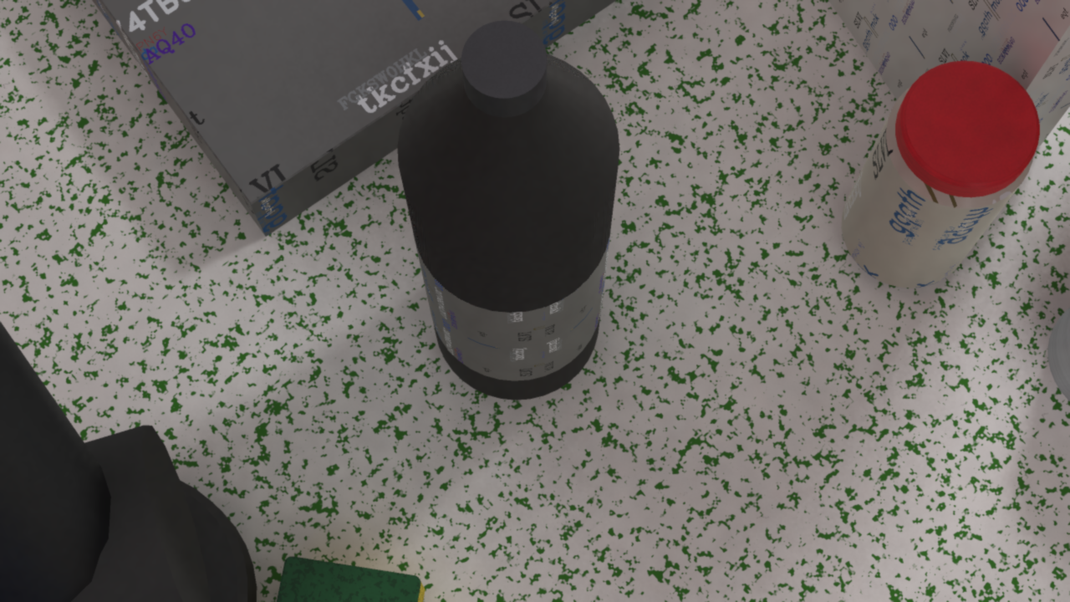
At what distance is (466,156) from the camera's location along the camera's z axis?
592 mm

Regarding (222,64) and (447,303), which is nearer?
(447,303)

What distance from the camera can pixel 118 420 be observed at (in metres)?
0.839

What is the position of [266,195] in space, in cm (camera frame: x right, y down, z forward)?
(-13.9, -5.5, 82.6)

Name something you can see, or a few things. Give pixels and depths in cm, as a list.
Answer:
- bottle (511, 210): 60.5 cm

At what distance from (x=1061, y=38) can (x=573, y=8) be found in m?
0.279

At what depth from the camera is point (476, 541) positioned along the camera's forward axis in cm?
81.9

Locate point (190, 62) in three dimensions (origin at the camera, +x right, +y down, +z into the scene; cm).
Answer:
(-18.2, -12.6, 84.7)

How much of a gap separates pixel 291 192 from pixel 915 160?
0.322 meters

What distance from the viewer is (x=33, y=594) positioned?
2.046ft

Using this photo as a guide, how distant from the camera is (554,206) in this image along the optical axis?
60.9 cm

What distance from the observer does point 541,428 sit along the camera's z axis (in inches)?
32.94

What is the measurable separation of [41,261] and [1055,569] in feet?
1.826

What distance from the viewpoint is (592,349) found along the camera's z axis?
84.1cm

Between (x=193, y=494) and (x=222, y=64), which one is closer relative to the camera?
(x=193, y=494)

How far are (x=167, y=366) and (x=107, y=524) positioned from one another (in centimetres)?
21.5

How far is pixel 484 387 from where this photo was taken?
2.721ft

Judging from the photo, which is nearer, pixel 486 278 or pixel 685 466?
pixel 486 278
